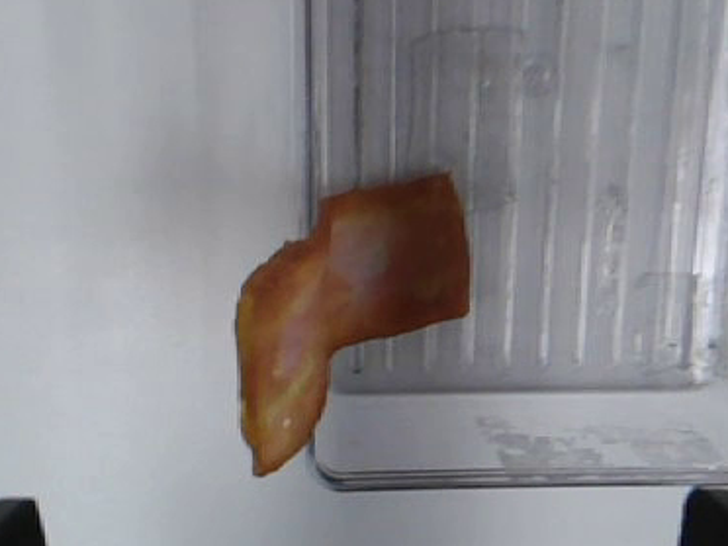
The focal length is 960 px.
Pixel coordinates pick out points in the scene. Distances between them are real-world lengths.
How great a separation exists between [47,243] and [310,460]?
9.6 cm

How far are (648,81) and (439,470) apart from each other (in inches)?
4.94

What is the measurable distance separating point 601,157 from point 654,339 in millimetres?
58

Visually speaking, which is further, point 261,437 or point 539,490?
point 539,490

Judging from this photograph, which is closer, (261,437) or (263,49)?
(261,437)

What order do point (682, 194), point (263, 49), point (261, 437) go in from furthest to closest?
point (682, 194), point (263, 49), point (261, 437)

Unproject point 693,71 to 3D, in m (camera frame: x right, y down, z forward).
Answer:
(0.092, -0.056, 0.273)

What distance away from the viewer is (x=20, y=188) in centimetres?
26.1

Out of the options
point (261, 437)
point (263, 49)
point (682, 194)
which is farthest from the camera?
point (682, 194)

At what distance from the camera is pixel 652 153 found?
0.908ft

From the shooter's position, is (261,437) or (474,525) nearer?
(261,437)

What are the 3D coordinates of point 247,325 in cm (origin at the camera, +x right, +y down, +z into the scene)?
(-2.2, 1.0, 18.1)

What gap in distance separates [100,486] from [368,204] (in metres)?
0.11

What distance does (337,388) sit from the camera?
28.2 centimetres

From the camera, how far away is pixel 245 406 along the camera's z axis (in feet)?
0.60

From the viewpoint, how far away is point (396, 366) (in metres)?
0.28

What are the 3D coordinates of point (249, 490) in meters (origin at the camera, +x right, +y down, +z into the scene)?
(-0.034, 0.065, 0.286)

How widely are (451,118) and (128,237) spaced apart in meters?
0.10

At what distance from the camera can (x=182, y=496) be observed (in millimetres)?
284

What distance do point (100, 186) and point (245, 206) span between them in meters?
0.04

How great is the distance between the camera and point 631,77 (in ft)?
0.89

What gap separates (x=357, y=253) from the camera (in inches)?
10.53

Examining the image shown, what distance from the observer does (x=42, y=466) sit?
10.92 inches
